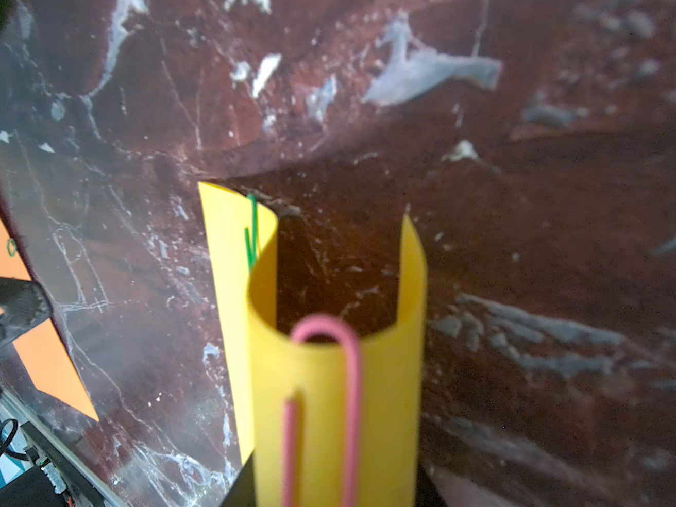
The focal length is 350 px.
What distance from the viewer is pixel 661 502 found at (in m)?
0.069

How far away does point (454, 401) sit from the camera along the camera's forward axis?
8.7 cm

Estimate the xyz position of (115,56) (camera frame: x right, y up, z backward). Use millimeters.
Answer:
(-74, 61, -114)

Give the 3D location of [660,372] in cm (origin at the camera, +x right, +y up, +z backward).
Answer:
(5.7, -2.0, -6.3)

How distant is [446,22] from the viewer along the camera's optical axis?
63 millimetres

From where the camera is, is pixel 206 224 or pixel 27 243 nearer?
pixel 206 224

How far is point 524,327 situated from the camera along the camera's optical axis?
0.073 m

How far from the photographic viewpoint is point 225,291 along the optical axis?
4.73 inches

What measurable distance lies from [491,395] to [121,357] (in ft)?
0.664

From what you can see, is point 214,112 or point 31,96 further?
point 31,96

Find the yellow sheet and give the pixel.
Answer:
(384, 414)

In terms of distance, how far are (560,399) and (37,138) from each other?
227 mm

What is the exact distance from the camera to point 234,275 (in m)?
0.114

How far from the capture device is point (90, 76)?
0.412 feet

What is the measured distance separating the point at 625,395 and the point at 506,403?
2.2cm

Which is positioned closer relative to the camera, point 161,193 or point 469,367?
point 469,367

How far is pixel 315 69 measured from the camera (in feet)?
0.259

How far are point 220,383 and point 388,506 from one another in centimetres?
10.6
